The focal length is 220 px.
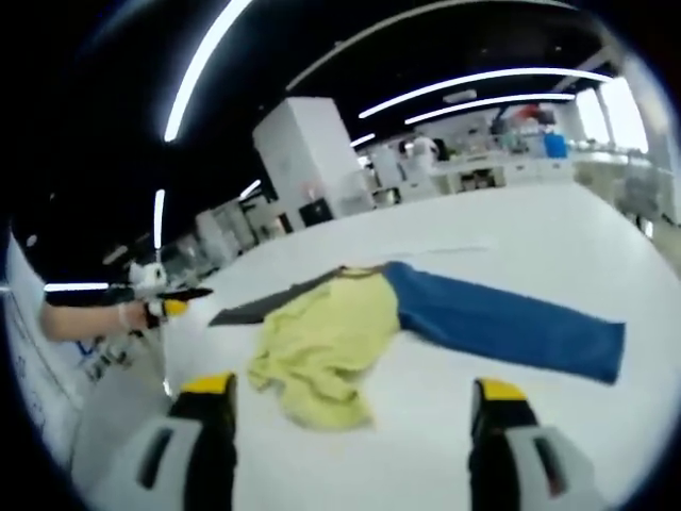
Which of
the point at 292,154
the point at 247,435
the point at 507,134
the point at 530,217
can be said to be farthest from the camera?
the point at 507,134

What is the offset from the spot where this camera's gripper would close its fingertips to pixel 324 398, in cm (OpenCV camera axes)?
(-4.0, 8.0, 8.8)

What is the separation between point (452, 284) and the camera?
33.7cm

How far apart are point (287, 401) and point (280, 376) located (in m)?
0.04

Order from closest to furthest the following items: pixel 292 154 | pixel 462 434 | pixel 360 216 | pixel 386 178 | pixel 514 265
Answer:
1. pixel 462 434
2. pixel 514 265
3. pixel 360 216
4. pixel 386 178
5. pixel 292 154

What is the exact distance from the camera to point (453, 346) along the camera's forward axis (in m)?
0.23

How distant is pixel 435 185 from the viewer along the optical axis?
7.221 feet

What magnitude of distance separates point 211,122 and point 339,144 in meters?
2.21

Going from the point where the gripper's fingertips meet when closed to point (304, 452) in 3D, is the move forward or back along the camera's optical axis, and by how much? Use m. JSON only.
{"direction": "forward", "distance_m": 0.041}

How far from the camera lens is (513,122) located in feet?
11.44

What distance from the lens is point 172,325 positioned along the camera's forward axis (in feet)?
2.63

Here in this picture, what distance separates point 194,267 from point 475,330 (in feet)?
19.80

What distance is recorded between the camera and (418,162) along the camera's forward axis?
2.12 meters

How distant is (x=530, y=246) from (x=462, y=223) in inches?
9.92

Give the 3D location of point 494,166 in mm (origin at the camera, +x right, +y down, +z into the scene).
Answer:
(1403, -1045, 1656)

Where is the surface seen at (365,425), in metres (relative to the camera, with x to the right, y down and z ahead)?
(0.015, 0.149, 0.183)

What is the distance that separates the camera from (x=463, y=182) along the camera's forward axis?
402.1 centimetres

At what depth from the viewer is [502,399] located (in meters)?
0.07

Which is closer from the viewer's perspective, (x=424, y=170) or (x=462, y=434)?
(x=462, y=434)

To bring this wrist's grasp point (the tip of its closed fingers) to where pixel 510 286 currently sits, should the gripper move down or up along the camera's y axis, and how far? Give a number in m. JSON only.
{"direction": "up", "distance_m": 0.036}

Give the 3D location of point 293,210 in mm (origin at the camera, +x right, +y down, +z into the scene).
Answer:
(-865, -970, 3231)

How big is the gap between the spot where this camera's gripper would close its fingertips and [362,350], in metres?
0.15

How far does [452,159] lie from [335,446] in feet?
17.41

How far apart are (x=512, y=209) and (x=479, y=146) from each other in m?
5.63

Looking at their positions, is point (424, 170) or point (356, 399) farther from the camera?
point (424, 170)

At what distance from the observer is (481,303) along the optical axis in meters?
0.27

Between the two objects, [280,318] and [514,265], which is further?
[280,318]
